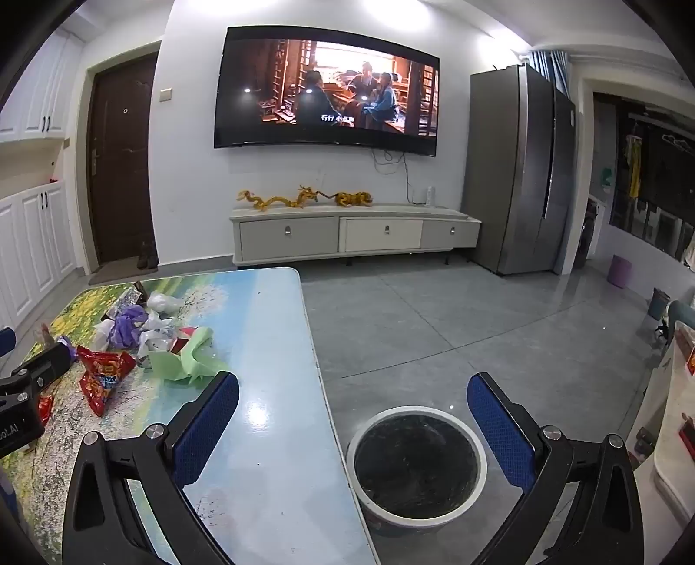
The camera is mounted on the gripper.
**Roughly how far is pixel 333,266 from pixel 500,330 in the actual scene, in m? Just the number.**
1.13

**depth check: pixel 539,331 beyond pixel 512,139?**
no

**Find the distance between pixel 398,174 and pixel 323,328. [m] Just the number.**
1.32

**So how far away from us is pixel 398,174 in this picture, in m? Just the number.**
1.84

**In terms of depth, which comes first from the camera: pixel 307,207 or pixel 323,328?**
pixel 323,328

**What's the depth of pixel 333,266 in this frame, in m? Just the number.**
1.80

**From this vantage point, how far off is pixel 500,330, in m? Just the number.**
1.22

